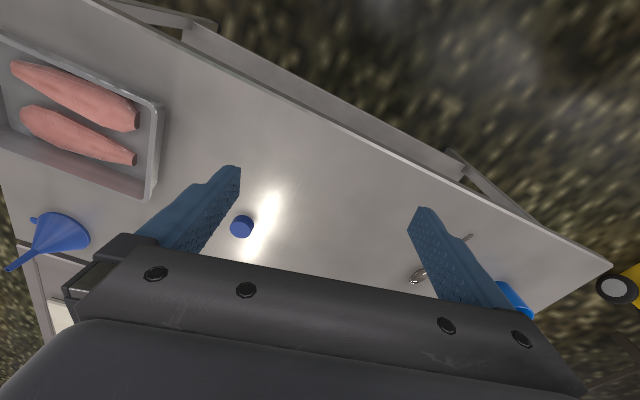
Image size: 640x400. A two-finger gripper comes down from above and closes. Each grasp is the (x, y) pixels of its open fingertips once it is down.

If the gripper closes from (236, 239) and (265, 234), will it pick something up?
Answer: No

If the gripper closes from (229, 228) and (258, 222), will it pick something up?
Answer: Yes

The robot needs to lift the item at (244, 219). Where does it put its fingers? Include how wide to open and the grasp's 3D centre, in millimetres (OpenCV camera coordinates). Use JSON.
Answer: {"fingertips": [[228, 217], [256, 230]], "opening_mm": 67, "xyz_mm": [-174, 55, 546]}

